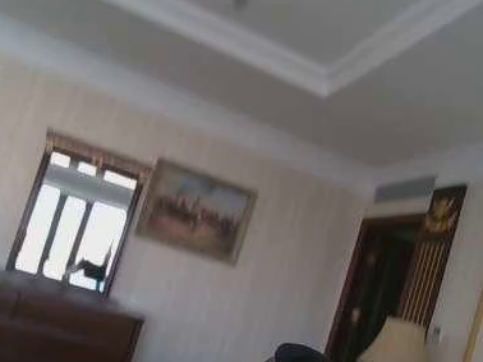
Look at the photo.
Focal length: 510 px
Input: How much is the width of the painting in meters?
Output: 0.77
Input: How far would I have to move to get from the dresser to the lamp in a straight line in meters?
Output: 2.15
